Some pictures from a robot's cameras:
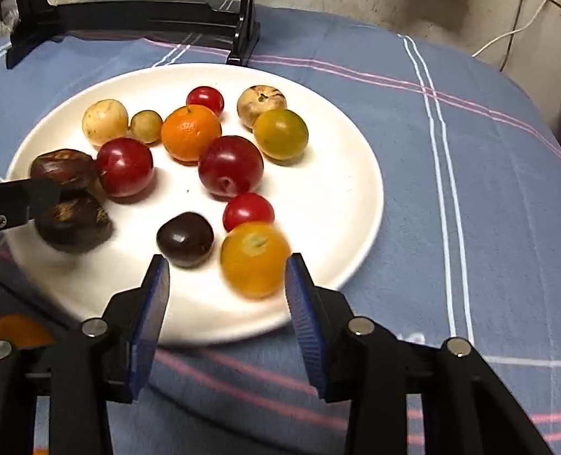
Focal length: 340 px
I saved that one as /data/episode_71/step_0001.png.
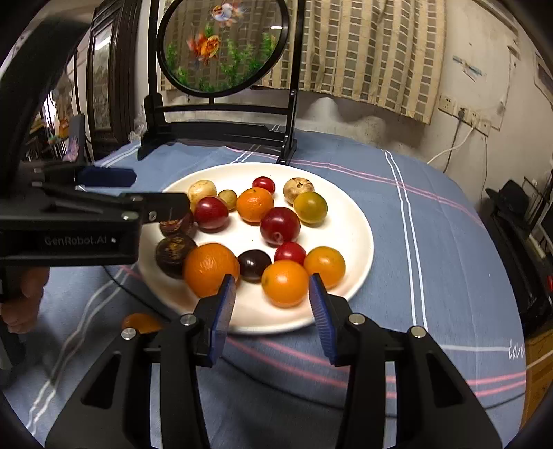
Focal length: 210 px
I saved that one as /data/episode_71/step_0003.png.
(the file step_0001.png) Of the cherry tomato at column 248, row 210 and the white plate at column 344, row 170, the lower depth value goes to the cherry tomato.
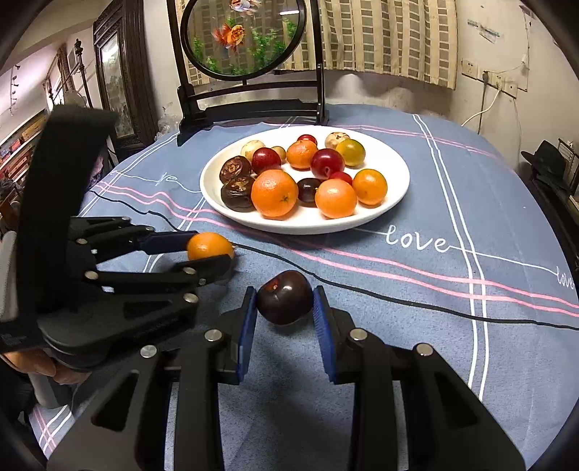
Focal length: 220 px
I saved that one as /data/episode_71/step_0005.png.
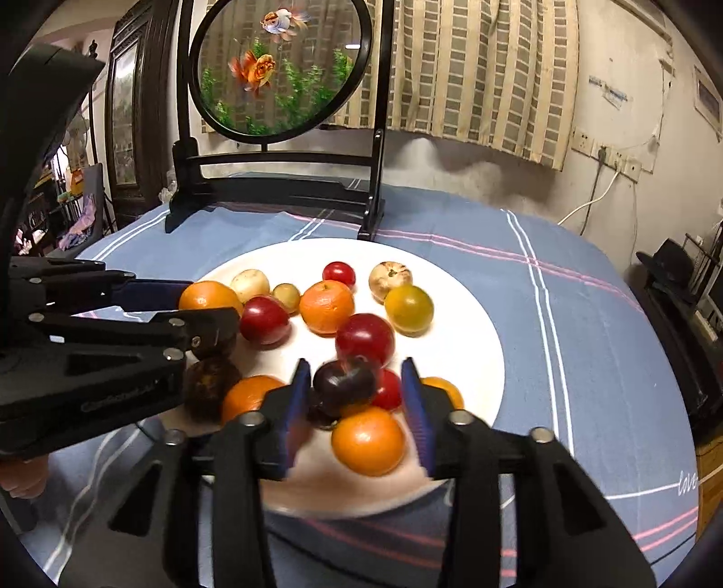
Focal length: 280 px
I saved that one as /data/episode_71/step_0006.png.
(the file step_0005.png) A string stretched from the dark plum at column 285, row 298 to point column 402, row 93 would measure 1.088 meters.
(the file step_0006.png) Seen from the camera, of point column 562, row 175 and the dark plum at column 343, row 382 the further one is point column 562, row 175.
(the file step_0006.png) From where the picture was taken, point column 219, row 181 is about 0.405 meters away.
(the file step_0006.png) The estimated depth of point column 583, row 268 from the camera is 0.306 meters.
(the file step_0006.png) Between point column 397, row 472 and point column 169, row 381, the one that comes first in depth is point column 169, row 381.
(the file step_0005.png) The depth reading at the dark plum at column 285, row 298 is 0.111 meters.
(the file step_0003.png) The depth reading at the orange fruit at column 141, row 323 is 0.127 meters.
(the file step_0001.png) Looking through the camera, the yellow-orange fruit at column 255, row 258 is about 0.157 meters away.
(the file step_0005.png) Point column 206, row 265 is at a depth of 0.149 meters.
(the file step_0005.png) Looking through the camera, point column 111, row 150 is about 1.488 meters away.
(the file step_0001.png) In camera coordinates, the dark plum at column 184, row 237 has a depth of 0.172 meters.
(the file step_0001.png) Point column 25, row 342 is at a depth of 0.121 meters.
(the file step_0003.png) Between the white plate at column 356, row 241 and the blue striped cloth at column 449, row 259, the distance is 0.147 meters.
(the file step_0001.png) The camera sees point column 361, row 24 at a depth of 0.454 meters.
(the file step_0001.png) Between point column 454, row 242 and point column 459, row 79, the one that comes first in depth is point column 454, row 242.
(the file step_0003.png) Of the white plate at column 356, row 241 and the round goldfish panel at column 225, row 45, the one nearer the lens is the white plate.
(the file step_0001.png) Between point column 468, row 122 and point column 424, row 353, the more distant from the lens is point column 468, row 122.
